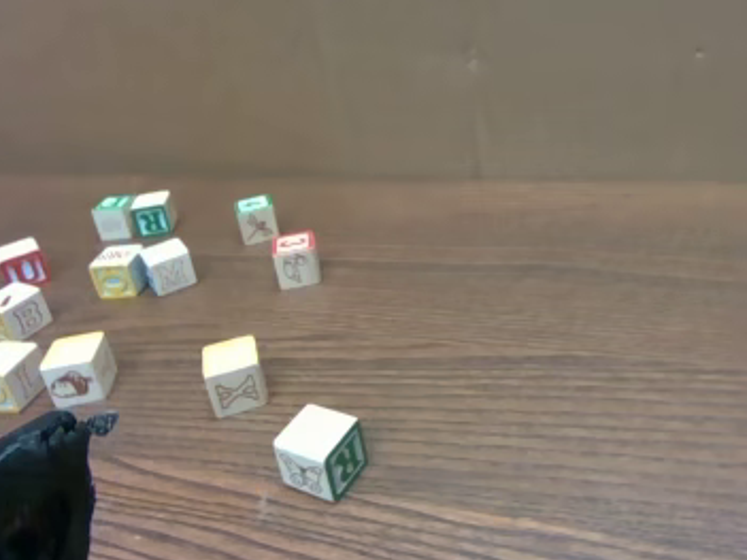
Question: From the camera's view, which way should the pale wooden cube seen at (320,443) be slid if it is meant to get closer to the yellow-faced cube seen at (115,267) sideways: left or right?
Answer: left

Question: Would pushing the yellow-faced cube seen at (115,267) toward the pale wooden cube seen at (320,443) send it rightward in this image?
Answer: yes

Question: With one ping from a sonar on the camera, would it pick up the echo off the yellow-faced cube seen at (115,267) after the one off the pale wooden cube seen at (320,443)?
Answer: yes

Question: Raising the minimum range of a depth filter until one of the yellow-faced cube seen at (115,267) or the pale wooden cube seen at (320,443) is dropped, which goes first?
Answer: the pale wooden cube

